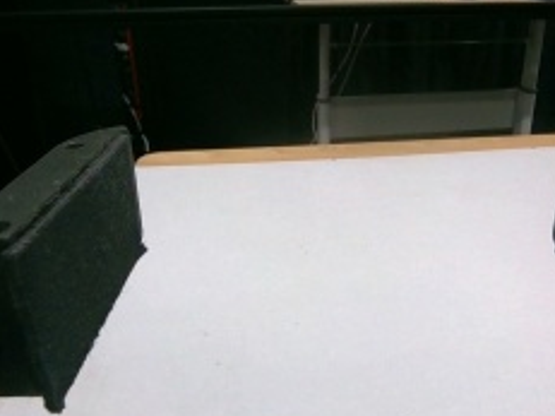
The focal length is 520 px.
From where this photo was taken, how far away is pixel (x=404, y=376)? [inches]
9.5 in.

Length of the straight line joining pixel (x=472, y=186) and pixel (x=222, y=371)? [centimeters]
27.9 cm.

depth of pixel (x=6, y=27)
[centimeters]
113.0 cm.

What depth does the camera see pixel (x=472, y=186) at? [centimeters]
43.2 cm.

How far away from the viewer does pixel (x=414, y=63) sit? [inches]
87.8 in.

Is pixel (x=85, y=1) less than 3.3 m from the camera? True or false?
True.

